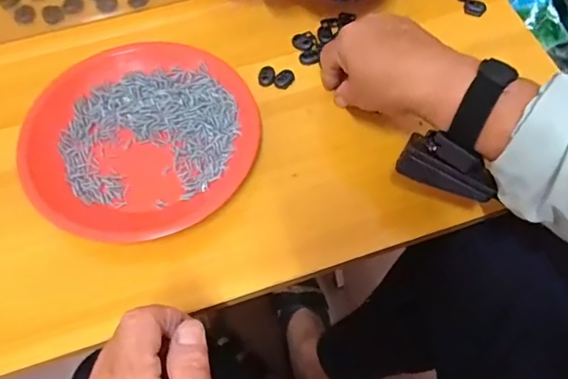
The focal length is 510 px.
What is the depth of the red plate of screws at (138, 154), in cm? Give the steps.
Opposite edges: (18, 141), (260, 141)
Actual span: about 21.0 cm
Span in the image = 260 - 18 = 242 px
Depth = focal length * actual span / span in the image = 510 * 21.0 / 242 = 44.3 cm
